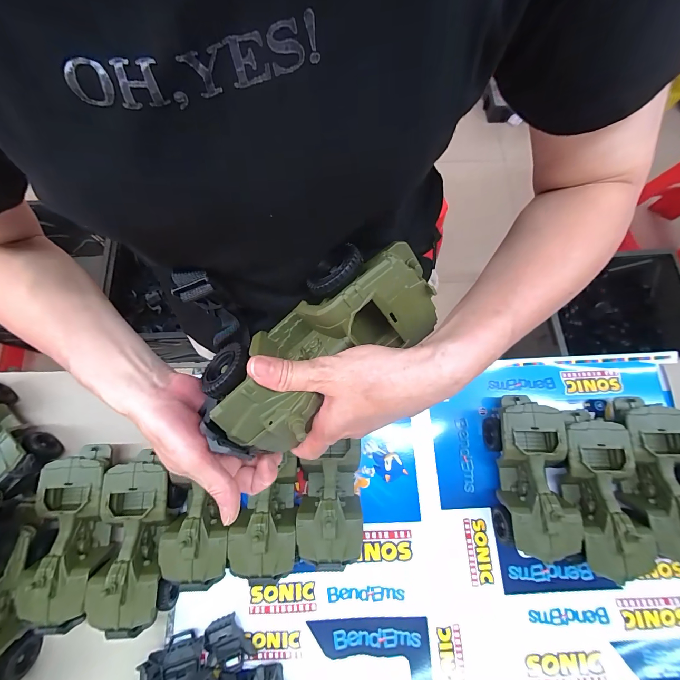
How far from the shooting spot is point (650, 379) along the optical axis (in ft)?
1.611

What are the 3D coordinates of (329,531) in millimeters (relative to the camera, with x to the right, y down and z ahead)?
(-12, 219, 367)

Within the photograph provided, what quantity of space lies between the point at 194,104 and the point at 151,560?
1.563 ft

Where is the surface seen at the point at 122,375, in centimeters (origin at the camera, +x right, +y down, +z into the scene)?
(-16.6, 2.7, 24.4)

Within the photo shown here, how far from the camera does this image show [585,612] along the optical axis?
0.408m

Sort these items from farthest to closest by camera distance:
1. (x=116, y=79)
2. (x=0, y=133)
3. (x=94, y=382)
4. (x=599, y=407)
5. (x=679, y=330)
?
(x=679, y=330) > (x=599, y=407) > (x=94, y=382) > (x=0, y=133) > (x=116, y=79)

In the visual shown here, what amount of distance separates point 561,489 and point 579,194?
389 millimetres

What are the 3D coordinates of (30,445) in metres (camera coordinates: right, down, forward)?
(-0.409, 0.139, 0.424)

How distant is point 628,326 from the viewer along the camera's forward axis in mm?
1029

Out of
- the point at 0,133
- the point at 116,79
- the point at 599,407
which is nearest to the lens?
the point at 116,79

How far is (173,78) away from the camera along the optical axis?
0.121 m

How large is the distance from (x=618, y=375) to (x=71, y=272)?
0.709 m

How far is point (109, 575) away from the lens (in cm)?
35.4

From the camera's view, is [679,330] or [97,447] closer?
[97,447]

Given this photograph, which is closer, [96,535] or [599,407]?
[96,535]

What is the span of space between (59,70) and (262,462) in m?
0.243

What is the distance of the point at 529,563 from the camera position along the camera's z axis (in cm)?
42.4

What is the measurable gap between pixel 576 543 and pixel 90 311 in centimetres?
56.1

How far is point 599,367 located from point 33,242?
0.719 m

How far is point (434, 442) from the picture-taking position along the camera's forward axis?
0.471 meters

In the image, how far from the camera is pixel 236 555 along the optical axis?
0.371 m

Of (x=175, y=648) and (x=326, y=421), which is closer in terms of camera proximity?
(x=326, y=421)

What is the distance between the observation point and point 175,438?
22.5cm
